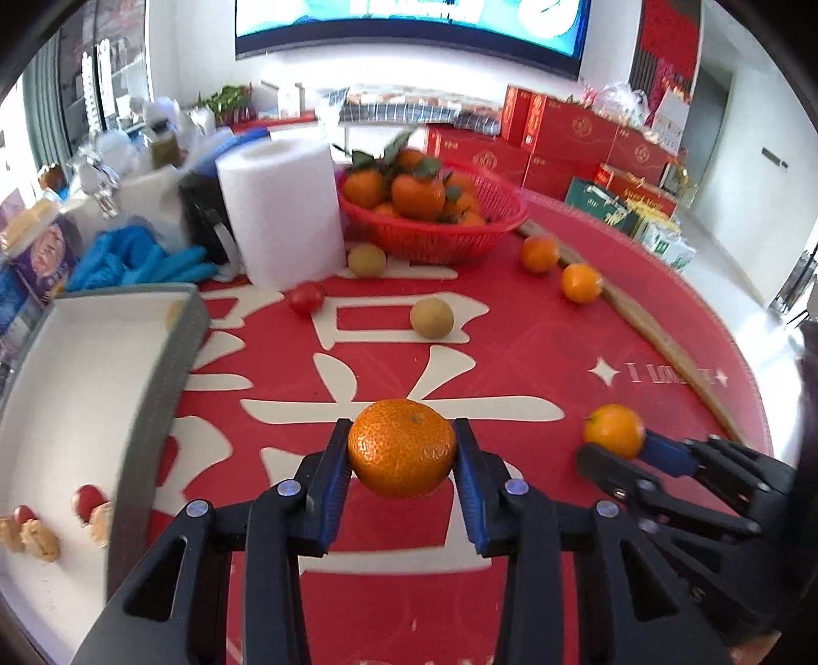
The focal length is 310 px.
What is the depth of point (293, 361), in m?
0.18
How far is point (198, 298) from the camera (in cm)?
17.2
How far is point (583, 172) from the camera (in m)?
1.09
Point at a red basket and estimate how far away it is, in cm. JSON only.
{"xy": [404, 239], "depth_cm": 21.6}
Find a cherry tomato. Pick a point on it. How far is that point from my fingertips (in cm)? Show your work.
Where the fingertips would meet: pixel (400, 431), depth ≈ 13.1 cm
Cherry tomato: pixel (305, 298), depth ≈ 19.7 cm
Forward = object depth - fingertip depth = 19.7 - 13.1 = 6.6 cm
Right of the fingertips ≈ -6.2 cm
Down from the fingertips ≈ -6.8 cm
Distance = √(forward² + right² + down²) = √(6.6² + (-6.2)² + (-6.8)²) = 11.3 cm
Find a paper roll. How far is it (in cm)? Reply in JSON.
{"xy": [276, 185], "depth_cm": 16.0}
